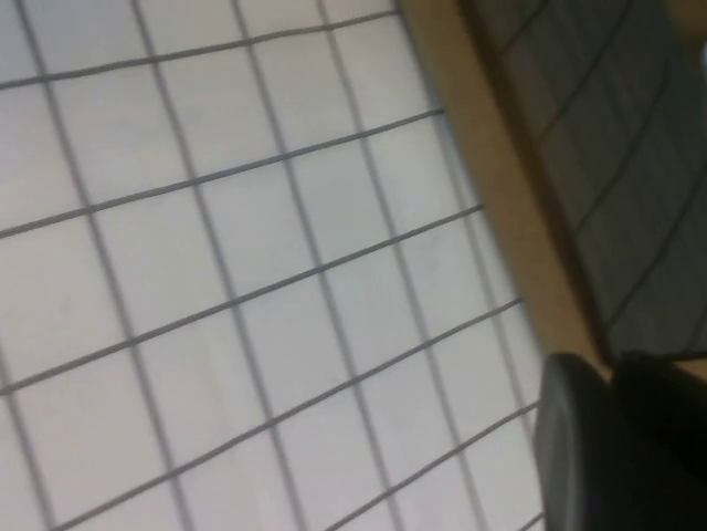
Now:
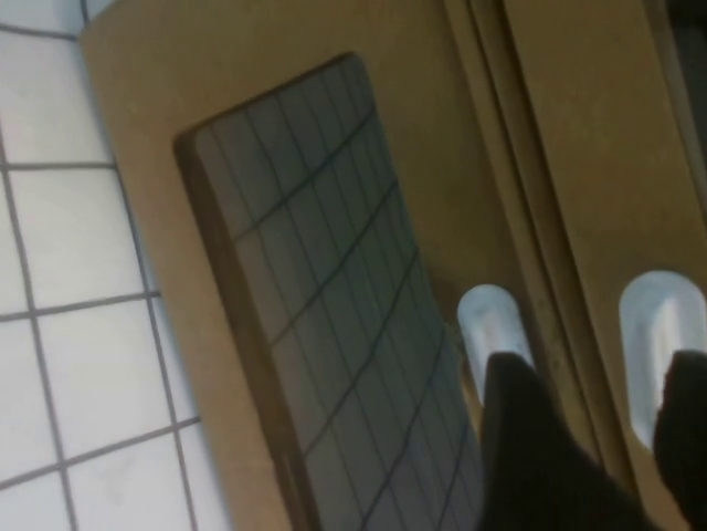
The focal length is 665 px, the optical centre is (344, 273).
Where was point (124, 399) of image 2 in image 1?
[427, 192]
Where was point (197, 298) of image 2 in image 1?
[474, 107]
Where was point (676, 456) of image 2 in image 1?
on the gripper
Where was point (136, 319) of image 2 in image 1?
[427, 133]
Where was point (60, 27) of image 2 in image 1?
out of view
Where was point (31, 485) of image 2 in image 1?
[378, 248]
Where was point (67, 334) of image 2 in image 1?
[384, 146]
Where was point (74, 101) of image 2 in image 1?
out of view
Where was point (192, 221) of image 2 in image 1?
[467, 44]
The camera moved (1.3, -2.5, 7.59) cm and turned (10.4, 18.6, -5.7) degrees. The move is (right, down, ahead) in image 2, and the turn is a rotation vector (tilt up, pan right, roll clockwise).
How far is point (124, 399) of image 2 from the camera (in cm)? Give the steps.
In image 1: (427, 192)
Lens distortion: small
With the camera's turn undone = (427, 192) rotated by (-10.4, -18.6, 5.7) degrees = (210, 312)
Parallax in y = 312 - 399 = -87 px
Pixels from centre = 312 - 273 = 39 px
Depth = (focal length × move down - pixels from centre × move ahead) / parallax = (665 × (-2.5) - 39 × 7.59) / (-87) = (-1662.5 - 296.01) / (-87) = -1958.51 / (-87) = 22.5 cm
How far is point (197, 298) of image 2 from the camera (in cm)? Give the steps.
In image 1: (474, 107)
Lens distortion: small
With the camera's turn undone = (474, 107) rotated by (-10.4, -18.6, 5.7) degrees = (265, 236)
Parallax in x = 265 - 197 = 68 px
Pixels from centre = 265 - 344 = -79 px
Depth = (focal length × move right - pixels from centre × move ahead) / parallax = (665 × 1.3 - (-79) × 7.59) / 68 = (864.5 - (-599.61)) / 68 = 1464.11 / 68 = 21.5 cm
